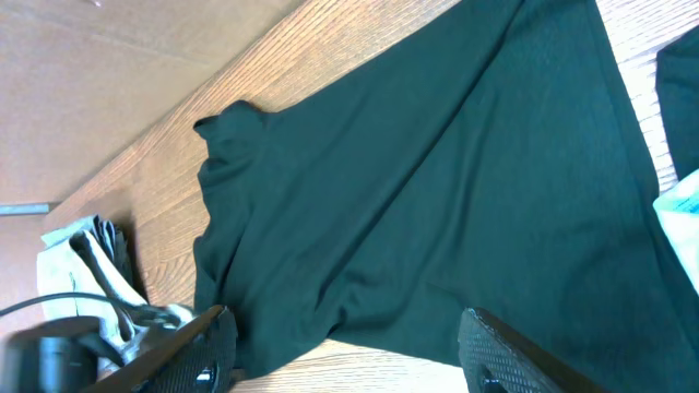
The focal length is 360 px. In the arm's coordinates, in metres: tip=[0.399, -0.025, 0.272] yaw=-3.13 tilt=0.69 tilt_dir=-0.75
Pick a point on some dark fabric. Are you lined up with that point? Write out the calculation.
Dark fabric: pixel (442, 191)
Where the gripper would land if lowered straight down: (498, 239)
Gap right in the image ~ -0.053 m
Gap up in the image ~ 0.046 m
Image right, in the arm's axes = (cos(yaw), sin(yaw)) = (cos(-3.13), sin(-3.13)) = (-1.000, -0.012)
Image up, in the arm's axes = (-sin(yaw), cos(yaw)) = (0.012, -1.000)
Move = gap right * image right + gap up * image up = -0.053 * (-1.000, -0.012) + 0.046 * (0.012, -1.000) = (0.054, -0.045) m
Goal = tip + move = (0.399, -0.025) + (0.054, -0.045) = (0.453, -0.070) m
Distance to move = sqrt(0.054**2 + (-0.045)**2) = 0.070 m
Lined up (within 0.02 m)? 0.070 >= 0.02, so no
